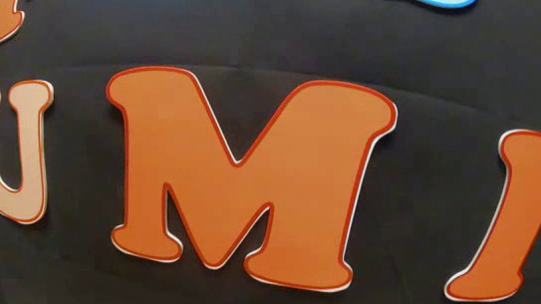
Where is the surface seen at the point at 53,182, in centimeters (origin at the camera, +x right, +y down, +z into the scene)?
(-33.7, 4.4, 41.2)

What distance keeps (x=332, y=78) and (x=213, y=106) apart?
0.138 metres

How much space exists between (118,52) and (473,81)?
442 mm

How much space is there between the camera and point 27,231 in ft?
1.426

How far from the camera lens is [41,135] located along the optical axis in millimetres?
403

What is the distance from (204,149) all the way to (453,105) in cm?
29.8

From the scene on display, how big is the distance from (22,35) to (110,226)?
406 mm

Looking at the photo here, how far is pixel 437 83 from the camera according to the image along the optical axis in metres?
0.323

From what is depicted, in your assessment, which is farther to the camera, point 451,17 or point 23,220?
point 23,220

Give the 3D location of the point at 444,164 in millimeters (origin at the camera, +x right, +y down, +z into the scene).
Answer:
(205, 9, 335)

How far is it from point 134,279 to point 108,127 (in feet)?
0.860

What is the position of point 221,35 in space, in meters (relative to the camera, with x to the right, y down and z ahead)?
(-0.052, -0.157, 0.350)

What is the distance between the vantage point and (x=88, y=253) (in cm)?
42.1

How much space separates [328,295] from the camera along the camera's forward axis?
1.228 feet

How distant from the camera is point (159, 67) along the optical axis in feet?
1.188

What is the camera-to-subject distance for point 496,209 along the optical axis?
12.97 inches

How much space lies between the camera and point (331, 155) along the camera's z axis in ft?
1.126

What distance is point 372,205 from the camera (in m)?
0.352

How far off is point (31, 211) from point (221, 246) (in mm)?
352
